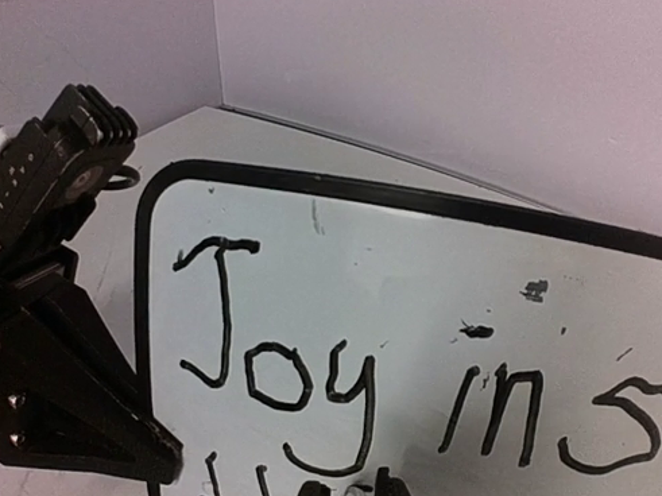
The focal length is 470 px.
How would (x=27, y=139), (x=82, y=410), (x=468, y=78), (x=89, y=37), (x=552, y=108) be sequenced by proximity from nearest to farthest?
(x=27, y=139)
(x=82, y=410)
(x=552, y=108)
(x=468, y=78)
(x=89, y=37)

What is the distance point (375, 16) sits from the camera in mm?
527

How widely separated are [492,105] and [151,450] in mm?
490

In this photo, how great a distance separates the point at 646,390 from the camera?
97 mm

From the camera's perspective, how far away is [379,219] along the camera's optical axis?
112 mm

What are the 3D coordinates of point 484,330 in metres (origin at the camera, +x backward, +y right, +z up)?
(-0.108, 0.038, -0.020)

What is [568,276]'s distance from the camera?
0.10 metres

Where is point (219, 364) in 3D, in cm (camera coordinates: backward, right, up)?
(-13.3, -3.4, -3.5)

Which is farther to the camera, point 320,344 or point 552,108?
point 552,108

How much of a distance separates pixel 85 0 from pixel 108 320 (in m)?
0.44

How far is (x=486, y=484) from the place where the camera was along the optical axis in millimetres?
114

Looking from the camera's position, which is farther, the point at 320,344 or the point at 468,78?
the point at 468,78

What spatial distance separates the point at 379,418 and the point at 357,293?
0.118ft

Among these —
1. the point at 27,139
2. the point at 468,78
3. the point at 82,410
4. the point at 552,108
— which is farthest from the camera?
the point at 468,78

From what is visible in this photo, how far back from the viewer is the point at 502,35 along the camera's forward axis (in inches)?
17.51

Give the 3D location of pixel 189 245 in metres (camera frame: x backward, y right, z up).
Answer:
(-0.129, -0.041, 0.001)

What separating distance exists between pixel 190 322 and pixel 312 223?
0.162 feet

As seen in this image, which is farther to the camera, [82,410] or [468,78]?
[468,78]

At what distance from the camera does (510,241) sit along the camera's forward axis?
10.3cm

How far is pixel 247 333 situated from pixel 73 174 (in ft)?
0.22

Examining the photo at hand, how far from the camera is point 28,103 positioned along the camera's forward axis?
49.7 cm

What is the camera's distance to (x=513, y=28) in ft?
1.42

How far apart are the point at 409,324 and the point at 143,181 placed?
0.51 meters
